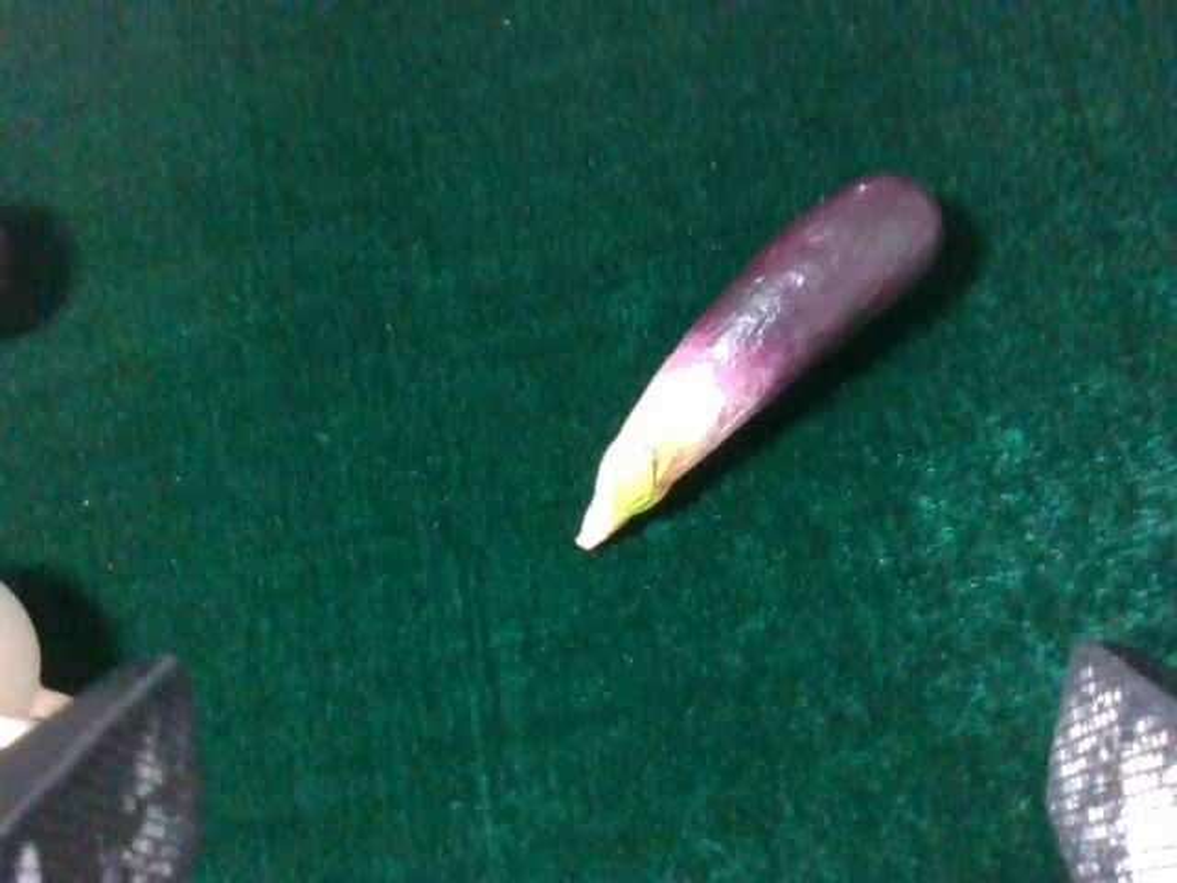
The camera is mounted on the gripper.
Query: To push the eggplant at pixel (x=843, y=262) off the farther of the photo's left and right edges, which side of it do I poke, right or left? Return JSON.
Result: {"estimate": "right"}
Query: Suppose you stand behind the camera facing the same way. Which shoulder, left or right, is the green cloth at pixel (x=381, y=252) farther from? Return JSON.
Result: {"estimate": "right"}
